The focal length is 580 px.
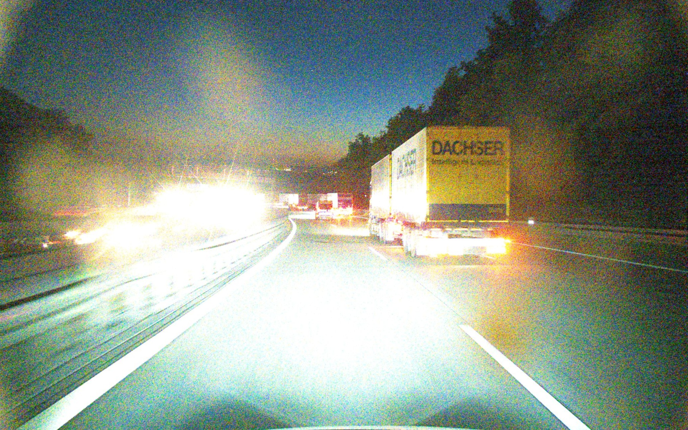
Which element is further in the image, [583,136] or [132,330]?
[583,136]

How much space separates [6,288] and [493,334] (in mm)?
5408

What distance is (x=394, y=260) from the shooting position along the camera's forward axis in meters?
18.8

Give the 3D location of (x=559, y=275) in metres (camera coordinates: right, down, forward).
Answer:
(5.23, 1.51, 14.37)

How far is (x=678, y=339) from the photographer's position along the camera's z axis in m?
7.12

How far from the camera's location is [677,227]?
26691 millimetres

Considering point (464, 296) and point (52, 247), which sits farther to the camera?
point (464, 296)

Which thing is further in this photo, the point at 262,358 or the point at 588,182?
the point at 588,182

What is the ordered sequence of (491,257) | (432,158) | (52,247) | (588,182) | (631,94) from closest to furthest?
1. (52,247)
2. (432,158)
3. (491,257)
4. (588,182)
5. (631,94)

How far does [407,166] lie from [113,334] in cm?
1488

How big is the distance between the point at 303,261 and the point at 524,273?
7.00 m

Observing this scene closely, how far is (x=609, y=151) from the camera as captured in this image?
3362 cm

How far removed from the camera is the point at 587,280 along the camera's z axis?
13356mm

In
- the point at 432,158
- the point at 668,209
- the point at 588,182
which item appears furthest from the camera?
the point at 588,182

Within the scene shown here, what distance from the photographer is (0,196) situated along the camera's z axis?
1913 inches

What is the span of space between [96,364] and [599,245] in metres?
24.8

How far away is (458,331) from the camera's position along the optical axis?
7483mm

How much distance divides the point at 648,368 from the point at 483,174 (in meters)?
10.8

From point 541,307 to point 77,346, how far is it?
6.86 meters

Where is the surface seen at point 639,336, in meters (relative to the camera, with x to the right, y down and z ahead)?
(3.66, 1.51, 7.31)

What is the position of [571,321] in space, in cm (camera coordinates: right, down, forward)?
(315, 149, 822)

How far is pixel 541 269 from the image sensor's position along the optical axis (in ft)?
51.7

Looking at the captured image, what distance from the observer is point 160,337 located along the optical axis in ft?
23.2
